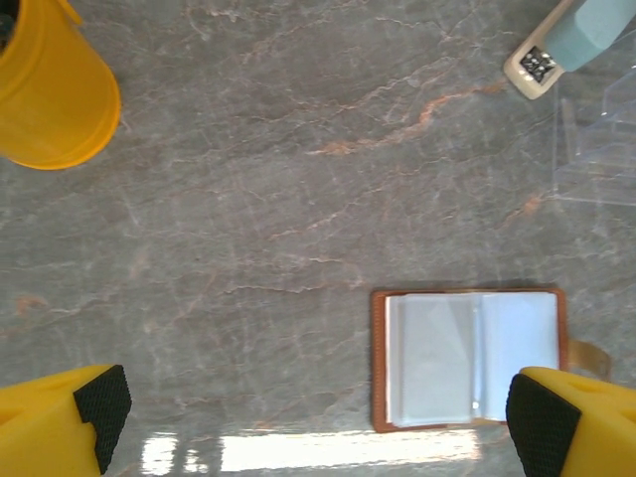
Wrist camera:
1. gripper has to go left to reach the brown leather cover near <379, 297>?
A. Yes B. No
B
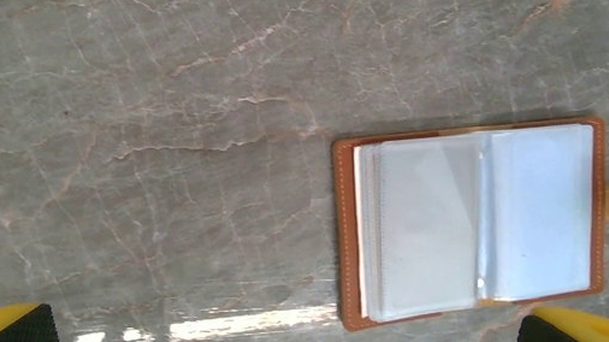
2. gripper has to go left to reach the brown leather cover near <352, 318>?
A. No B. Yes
A
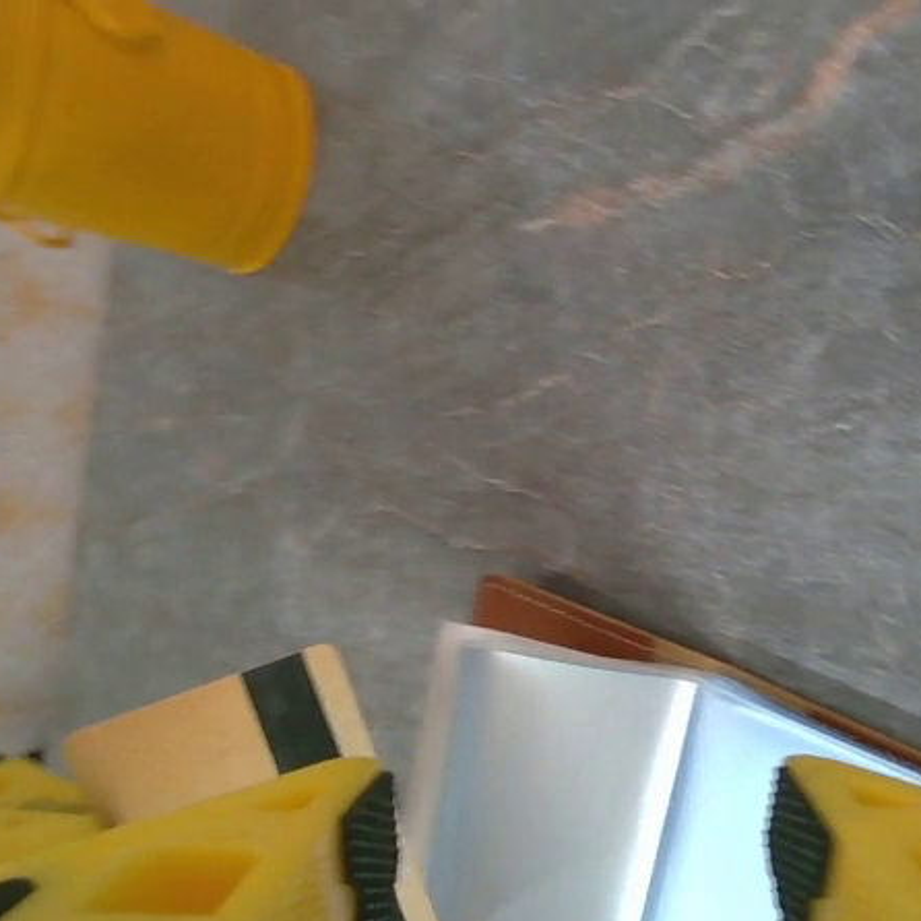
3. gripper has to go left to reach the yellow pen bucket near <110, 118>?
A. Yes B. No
A
